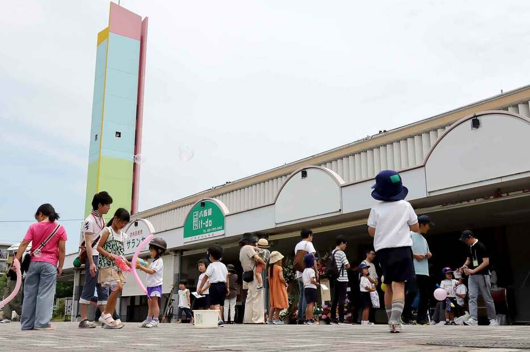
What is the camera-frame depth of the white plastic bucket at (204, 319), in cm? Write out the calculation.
Opposite edges: (193, 318), (218, 318)
Real span parallel to the image plane ≈ 35.4 cm
Span in pixels = 218 - 193 = 25 px
Focal length ≈ 520 px
Distance from the camera = focal length * real span / span in pixels = 520 * 35.4 / 25 = 736.3 cm
